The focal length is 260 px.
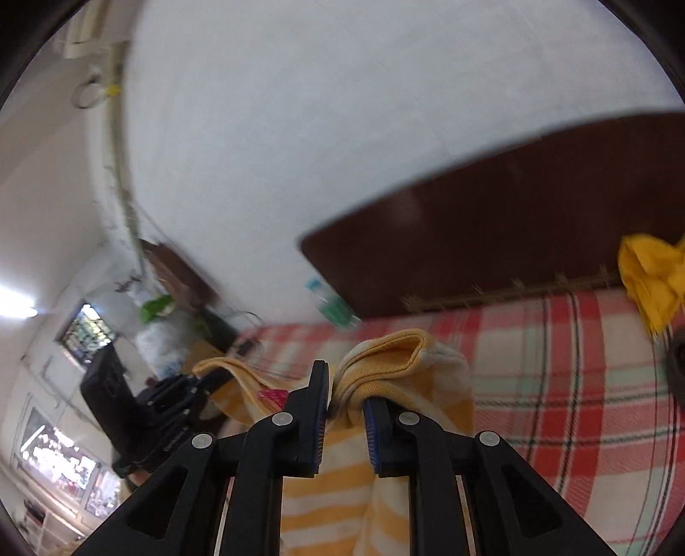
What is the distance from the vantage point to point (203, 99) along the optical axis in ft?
1.13

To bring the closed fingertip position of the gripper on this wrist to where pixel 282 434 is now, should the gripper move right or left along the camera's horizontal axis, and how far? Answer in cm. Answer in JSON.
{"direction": "left", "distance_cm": 2.0}

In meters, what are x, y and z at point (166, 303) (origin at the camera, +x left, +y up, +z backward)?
(0.891, -0.026, -1.106)

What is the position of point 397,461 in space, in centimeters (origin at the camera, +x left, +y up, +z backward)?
(-1.6, -4.9, -6.6)

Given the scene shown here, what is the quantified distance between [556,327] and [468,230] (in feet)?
0.64

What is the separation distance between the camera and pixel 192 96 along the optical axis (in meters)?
0.34

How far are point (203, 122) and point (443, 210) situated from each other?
48.8cm

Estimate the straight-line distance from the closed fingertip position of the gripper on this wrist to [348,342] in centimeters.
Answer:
47.2

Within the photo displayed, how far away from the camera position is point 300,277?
64.2 centimetres

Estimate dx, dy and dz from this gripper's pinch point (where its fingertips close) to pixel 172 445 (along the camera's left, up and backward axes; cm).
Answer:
(12.0, -6.6, -0.4)

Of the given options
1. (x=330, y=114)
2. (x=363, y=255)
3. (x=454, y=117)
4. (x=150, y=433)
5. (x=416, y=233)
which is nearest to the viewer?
(x=150, y=433)

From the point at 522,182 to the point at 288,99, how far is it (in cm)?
35.3

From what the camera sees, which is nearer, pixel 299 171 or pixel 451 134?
pixel 451 134

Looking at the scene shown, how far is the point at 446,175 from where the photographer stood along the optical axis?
0.30m

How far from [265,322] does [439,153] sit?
83.8 centimetres

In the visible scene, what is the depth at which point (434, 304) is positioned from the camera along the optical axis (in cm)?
47.0

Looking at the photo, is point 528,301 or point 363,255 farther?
point 363,255

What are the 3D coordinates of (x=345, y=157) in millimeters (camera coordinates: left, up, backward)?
(-3, 213, -357)

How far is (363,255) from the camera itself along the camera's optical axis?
0.47 meters

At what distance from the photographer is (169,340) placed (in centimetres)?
110.0

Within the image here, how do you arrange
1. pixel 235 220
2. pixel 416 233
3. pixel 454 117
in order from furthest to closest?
pixel 235 220, pixel 416 233, pixel 454 117

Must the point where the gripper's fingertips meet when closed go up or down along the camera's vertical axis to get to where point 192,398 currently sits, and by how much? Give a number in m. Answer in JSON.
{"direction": "down", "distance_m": 0.039}

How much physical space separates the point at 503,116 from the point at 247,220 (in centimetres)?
54.6

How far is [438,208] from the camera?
1.126ft

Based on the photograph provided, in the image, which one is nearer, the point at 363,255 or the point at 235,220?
the point at 363,255

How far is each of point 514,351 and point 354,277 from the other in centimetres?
32.9

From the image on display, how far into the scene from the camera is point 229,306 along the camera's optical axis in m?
1.01
